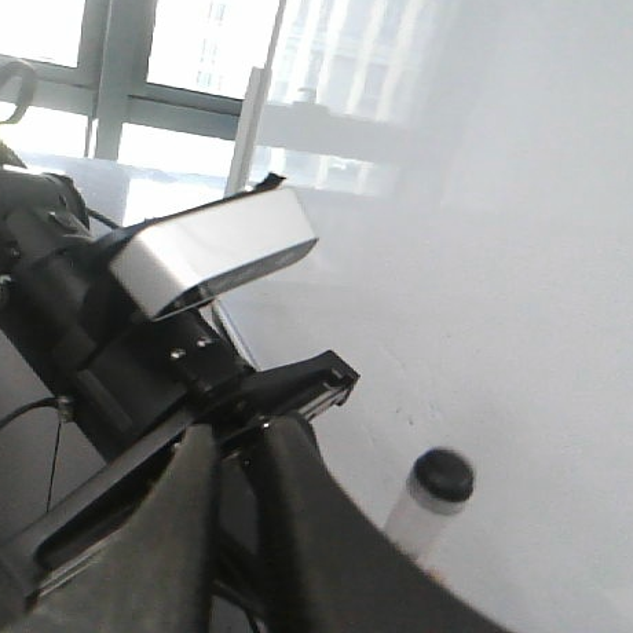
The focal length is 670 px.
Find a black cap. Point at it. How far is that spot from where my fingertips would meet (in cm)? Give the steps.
Where the fingertips would meet: at (251, 471), depth ≈ 11.7 cm
Black cap: at (442, 471), depth ≈ 16.0 cm
Forward = object depth − fingertip depth = 16.0 − 11.7 = 4.3 cm
Right of the fingertips ≈ 4.5 cm
Down from the fingertips ≈ 1.1 cm
Distance = √(forward² + right² + down²) = √(4.3² + 4.5² + 1.1²) = 6.3 cm
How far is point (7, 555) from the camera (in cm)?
19.9
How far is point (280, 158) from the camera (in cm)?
76.4
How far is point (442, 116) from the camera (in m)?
0.48
